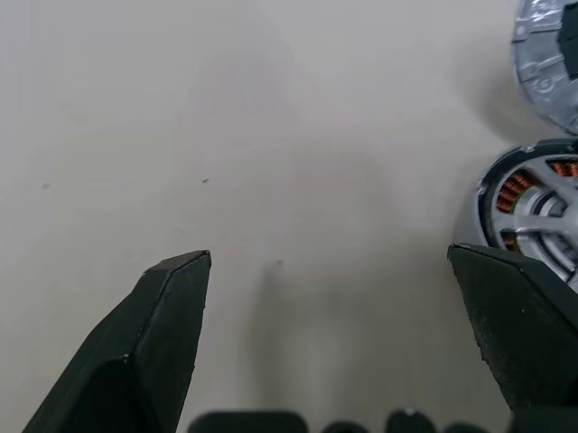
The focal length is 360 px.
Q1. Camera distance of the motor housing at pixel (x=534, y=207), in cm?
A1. 14.3 centimetres

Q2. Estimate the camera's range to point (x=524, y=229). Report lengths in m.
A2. 0.138 metres

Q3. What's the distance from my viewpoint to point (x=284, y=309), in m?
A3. 0.145 metres

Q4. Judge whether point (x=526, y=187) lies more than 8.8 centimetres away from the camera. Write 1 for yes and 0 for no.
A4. 1

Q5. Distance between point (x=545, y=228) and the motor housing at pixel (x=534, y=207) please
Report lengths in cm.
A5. 1.0 centimetres

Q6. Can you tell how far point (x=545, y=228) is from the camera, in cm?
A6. 13.7 centimetres

